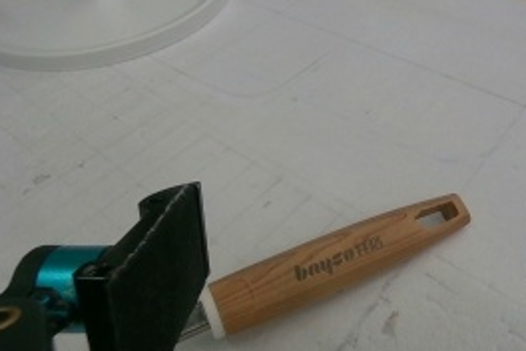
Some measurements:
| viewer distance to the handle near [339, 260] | 0.170 meters |
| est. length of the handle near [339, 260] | 0.118 meters |
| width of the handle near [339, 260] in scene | 0.022 meters |
